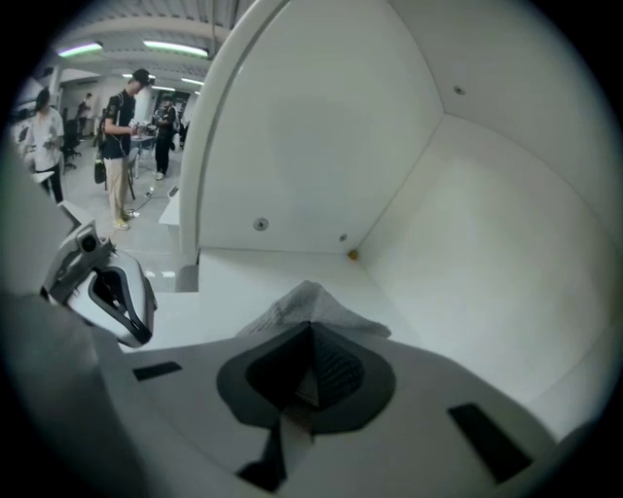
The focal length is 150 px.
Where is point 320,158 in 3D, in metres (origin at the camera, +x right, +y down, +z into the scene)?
(0.007, -0.083, 0.121)

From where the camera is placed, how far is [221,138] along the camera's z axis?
76mm

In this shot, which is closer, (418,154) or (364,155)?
(364,155)

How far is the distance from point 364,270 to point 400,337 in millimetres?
123

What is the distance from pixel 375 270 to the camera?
24.0cm

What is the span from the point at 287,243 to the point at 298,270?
0.117 feet

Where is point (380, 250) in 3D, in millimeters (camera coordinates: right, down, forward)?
(112, 2, 233)

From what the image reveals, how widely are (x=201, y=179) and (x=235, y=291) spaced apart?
9.4 cm

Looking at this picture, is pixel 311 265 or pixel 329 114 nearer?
pixel 329 114

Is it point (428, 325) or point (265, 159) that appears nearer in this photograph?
point (265, 159)

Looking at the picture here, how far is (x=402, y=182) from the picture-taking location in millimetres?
199

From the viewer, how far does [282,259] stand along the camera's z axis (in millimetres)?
175

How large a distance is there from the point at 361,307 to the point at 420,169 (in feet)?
0.726

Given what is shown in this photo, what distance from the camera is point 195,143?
7.0 cm

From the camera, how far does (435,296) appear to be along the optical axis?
163 millimetres

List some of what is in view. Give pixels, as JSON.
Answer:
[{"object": "grey cloth", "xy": [310, 304]}]

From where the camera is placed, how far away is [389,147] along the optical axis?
143mm

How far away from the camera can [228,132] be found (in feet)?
0.249
